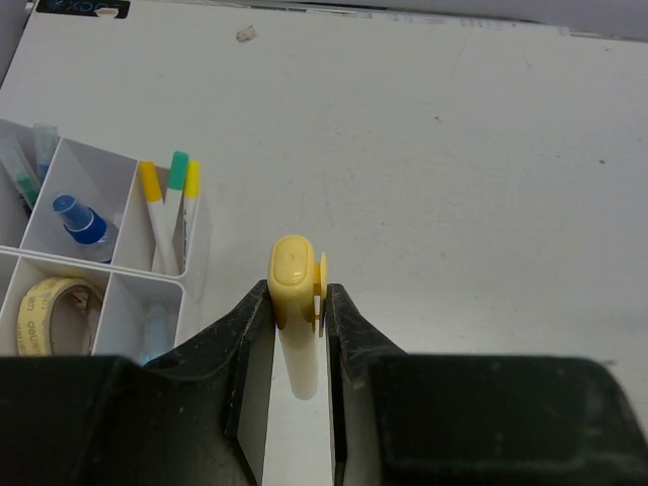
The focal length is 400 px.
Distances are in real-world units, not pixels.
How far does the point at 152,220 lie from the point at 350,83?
30.3 cm

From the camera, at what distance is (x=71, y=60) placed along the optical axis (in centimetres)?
46.7

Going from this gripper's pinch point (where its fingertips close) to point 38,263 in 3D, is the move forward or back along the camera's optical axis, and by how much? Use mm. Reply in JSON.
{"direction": "forward", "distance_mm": 112}

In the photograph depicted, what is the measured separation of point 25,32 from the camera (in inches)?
18.77

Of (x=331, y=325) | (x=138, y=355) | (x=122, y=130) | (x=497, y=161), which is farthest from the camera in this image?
(x=497, y=161)

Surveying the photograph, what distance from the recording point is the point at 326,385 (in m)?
0.349

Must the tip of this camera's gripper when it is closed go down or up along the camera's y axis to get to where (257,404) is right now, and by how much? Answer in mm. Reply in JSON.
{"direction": "down", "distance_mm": 26}

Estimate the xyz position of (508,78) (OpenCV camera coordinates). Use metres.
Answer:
(0.253, -0.222, 0.519)

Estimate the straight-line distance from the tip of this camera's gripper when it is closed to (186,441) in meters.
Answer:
0.093

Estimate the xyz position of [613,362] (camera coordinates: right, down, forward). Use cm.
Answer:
(28.7, 11.3, 38.1)

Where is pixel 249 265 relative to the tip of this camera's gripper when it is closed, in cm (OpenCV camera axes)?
(-6.0, 0.2, 23.8)

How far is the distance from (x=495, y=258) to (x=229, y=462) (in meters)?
0.395

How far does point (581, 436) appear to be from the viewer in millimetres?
30

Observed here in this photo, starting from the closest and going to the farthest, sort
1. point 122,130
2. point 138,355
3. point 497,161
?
point 138,355, point 122,130, point 497,161

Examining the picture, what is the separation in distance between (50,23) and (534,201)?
61.9cm

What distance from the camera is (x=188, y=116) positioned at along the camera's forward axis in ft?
1.473

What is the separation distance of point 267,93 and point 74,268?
0.303 meters

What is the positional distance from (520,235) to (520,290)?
63mm

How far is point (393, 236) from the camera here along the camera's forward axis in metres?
0.413

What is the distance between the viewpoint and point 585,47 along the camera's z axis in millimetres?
558

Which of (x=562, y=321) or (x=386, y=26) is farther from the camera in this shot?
(x=386, y=26)

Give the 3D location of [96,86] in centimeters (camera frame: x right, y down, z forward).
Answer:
(-25.4, -18.5, 45.5)

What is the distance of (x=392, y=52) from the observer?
51.8 cm

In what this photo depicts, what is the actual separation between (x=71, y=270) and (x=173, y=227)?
0.086 metres

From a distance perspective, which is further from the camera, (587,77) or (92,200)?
(587,77)

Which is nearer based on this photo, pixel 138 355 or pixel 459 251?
pixel 138 355

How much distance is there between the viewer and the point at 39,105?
17.26 inches
